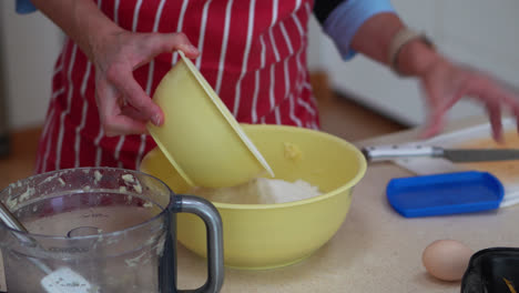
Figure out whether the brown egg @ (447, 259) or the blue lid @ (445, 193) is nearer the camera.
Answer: The brown egg is closest.
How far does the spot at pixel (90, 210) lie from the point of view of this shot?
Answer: Roughly 102.4 centimeters.
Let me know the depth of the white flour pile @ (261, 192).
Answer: Somewhere near 114.7 centimeters.
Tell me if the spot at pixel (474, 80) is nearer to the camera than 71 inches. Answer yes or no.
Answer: yes
